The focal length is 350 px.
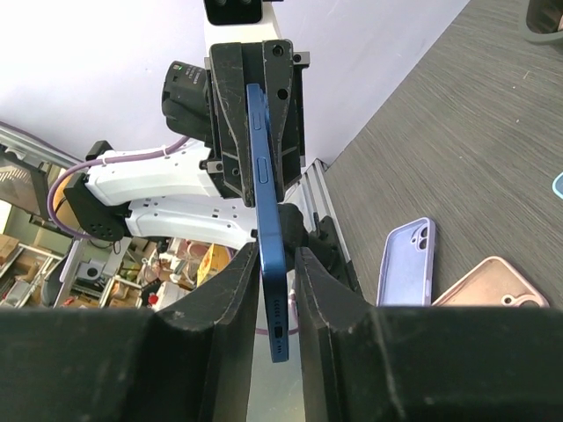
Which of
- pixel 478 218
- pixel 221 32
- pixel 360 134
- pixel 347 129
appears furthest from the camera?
pixel 347 129

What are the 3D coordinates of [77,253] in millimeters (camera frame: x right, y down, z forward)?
(-400, 84, 667)

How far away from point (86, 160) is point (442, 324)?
0.527m

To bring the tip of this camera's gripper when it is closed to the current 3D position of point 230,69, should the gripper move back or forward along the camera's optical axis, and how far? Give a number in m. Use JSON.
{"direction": "forward", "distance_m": 0.089}

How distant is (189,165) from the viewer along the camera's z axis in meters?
0.402

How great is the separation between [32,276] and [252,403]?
381.9 cm

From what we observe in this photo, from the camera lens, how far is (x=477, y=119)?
0.449 meters

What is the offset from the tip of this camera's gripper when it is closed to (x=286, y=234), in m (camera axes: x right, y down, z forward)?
(0.008, 0.016, 0.350)

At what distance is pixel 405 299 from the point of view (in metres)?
0.404

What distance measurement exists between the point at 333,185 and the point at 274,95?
478 millimetres

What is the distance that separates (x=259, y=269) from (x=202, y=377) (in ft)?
0.251

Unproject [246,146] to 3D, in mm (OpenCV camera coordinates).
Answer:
(-22, -40, 213)

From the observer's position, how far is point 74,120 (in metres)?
0.721

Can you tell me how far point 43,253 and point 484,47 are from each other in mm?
4152

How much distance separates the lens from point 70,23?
0.603m

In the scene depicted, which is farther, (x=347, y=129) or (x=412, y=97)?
(x=347, y=129)

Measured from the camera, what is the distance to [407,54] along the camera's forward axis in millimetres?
674

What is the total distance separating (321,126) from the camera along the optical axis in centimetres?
77.1

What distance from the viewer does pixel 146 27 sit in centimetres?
61.0

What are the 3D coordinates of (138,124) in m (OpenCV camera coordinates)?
(-0.307, -0.184, 0.730)

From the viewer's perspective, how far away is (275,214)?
0.382 feet

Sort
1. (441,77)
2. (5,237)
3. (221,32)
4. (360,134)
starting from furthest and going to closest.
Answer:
(5,237)
(360,134)
(441,77)
(221,32)

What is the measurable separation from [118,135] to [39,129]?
0.166m

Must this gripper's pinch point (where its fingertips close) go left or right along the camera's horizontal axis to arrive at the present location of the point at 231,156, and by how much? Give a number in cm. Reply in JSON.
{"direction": "left", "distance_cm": 3.5}

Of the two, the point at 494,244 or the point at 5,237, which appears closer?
the point at 494,244

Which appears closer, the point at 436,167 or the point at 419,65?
the point at 436,167

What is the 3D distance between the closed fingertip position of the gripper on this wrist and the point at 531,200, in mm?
317
